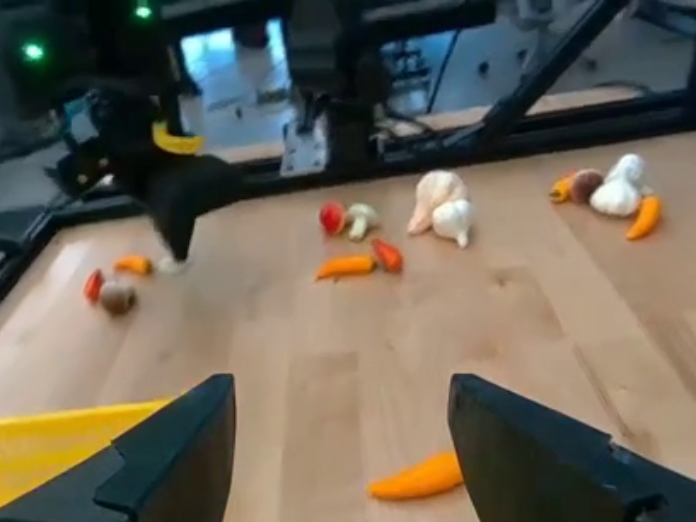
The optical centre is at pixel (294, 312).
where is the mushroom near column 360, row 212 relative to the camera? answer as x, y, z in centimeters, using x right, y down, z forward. [6.2, -9.3, 51.6]
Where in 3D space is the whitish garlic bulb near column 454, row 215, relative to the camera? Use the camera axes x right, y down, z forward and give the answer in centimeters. [13.6, -8.2, 46.8]
